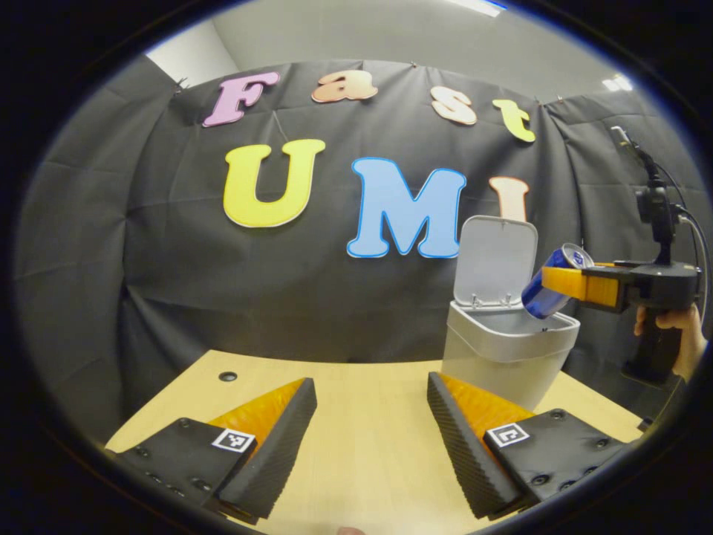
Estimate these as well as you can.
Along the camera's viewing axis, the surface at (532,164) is 79 cm out.
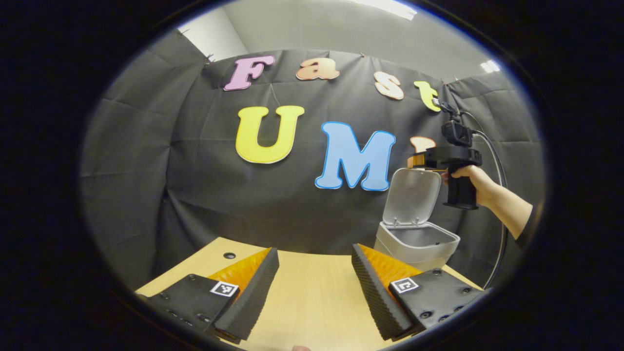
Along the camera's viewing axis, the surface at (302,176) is 72 cm out.
